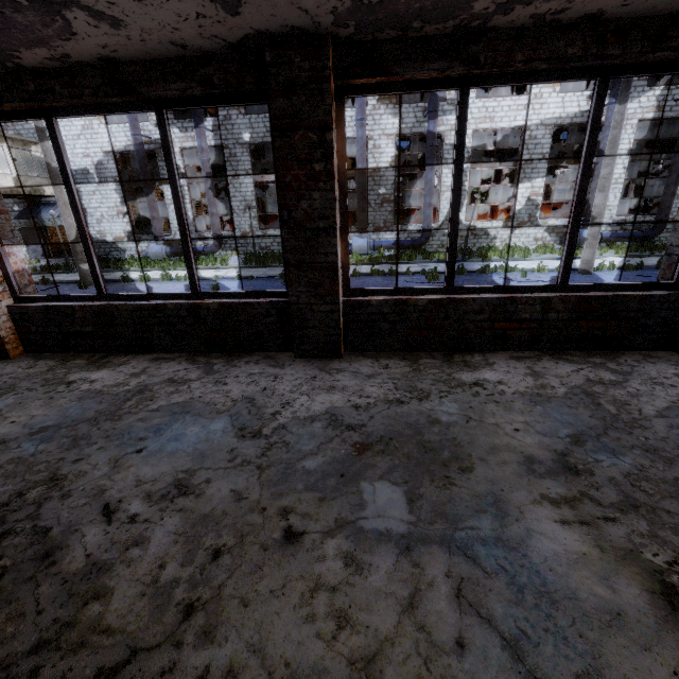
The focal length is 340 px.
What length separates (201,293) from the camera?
4.38 m

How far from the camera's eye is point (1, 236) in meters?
4.50

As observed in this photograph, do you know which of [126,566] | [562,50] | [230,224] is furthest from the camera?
[230,224]

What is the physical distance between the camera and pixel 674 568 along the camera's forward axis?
1.69m

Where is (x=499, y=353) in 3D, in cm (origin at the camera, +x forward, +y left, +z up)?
(415, -195, -18)

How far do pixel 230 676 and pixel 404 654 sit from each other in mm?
711

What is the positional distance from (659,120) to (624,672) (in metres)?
28.1

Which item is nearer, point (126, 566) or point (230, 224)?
point (126, 566)

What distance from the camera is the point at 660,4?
2818 millimetres

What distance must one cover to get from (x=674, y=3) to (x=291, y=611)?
518 cm

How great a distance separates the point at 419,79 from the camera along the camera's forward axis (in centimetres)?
338

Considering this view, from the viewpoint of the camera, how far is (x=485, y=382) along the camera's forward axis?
3504 mm

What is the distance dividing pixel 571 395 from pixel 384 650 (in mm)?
2796

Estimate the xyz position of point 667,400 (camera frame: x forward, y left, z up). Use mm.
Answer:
(3064, -2964, -551)

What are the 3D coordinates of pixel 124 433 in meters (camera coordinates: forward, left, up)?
(2.93, 1.85, -0.81)

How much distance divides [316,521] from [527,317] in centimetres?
338

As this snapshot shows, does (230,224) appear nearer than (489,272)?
No

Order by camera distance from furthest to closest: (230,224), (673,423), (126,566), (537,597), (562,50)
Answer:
(230,224), (562,50), (673,423), (126,566), (537,597)

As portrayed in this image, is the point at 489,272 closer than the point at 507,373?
No

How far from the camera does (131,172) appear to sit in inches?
974

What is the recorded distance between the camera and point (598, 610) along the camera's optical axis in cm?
153

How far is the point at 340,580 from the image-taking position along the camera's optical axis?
170 centimetres

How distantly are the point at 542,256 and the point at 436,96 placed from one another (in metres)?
10.5
